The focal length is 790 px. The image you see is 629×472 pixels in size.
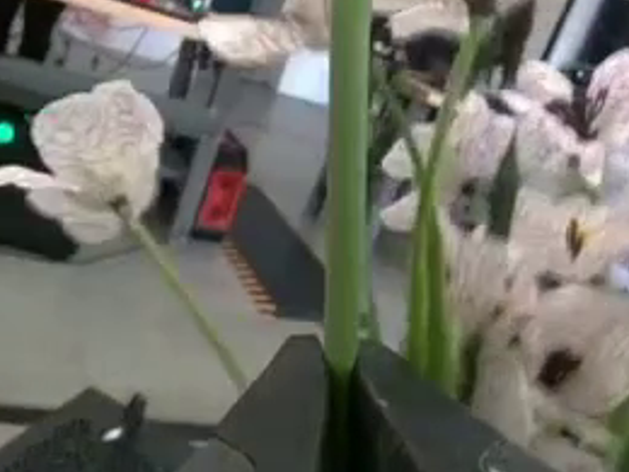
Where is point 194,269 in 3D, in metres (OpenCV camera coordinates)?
(-0.450, 0.127, 2.910)

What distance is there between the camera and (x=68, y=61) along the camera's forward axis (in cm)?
275.9

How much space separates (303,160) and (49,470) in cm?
408.5

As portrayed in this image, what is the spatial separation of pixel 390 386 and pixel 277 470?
2.4 centimetres

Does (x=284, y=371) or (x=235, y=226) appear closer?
(x=284, y=371)

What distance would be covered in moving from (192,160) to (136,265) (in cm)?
47.2

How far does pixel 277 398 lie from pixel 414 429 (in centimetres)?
1.6

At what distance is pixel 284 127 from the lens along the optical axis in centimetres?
518.6

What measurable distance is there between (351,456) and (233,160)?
10.157ft

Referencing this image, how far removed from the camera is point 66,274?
250.3 centimetres

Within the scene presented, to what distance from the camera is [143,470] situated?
0.887 metres

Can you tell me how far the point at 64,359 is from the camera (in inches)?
81.28

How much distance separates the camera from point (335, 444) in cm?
8.5

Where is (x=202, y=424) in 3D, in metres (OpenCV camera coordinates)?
(-0.298, 0.496, 2.042)

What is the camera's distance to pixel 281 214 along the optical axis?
3.851m

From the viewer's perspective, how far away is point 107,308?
7.909 ft

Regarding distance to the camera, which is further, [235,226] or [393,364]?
[235,226]

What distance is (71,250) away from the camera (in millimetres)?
2624

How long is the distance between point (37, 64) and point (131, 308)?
34.32 inches

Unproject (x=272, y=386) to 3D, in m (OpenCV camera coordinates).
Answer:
(-0.005, 0.017, 0.088)
